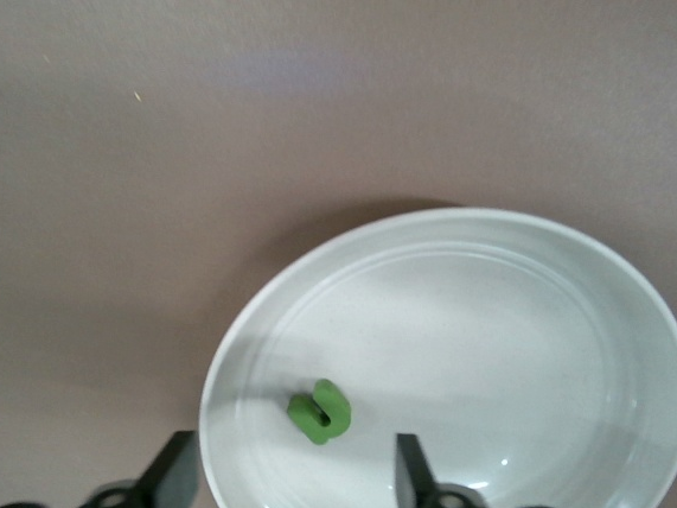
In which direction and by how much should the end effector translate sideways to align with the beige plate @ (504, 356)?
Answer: 8.6 centimetres to the right
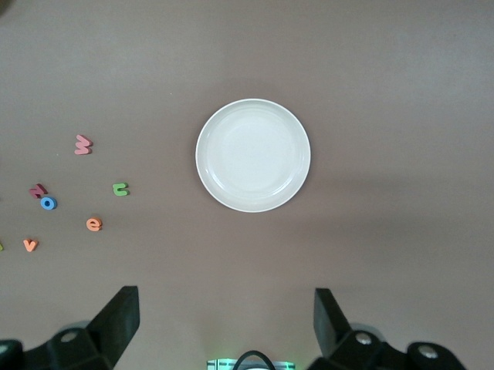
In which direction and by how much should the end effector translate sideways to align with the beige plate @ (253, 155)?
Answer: 2.3 centimetres to the right
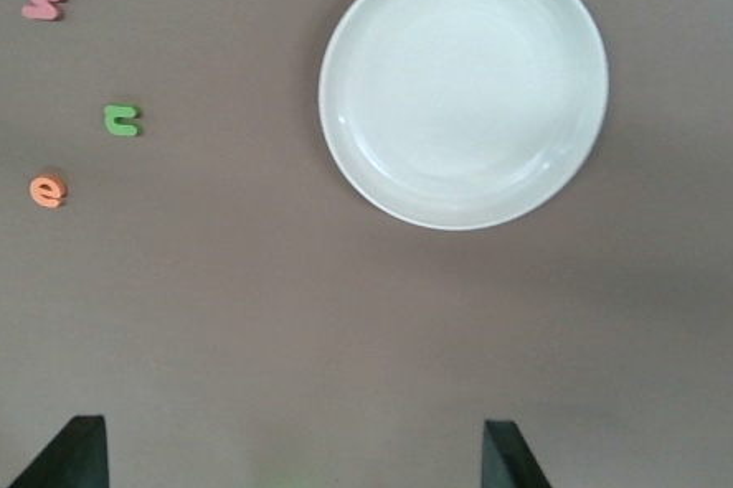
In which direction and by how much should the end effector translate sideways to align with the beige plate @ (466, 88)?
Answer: 10.3 centimetres to the right
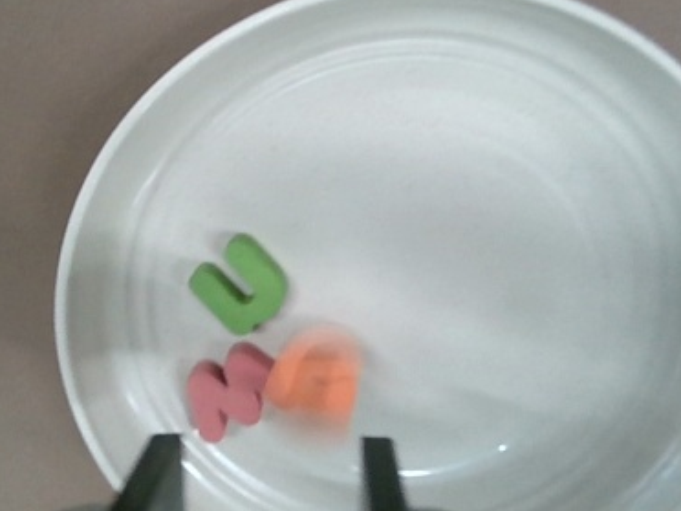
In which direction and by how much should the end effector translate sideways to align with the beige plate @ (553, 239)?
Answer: 7.9 centimetres to the right
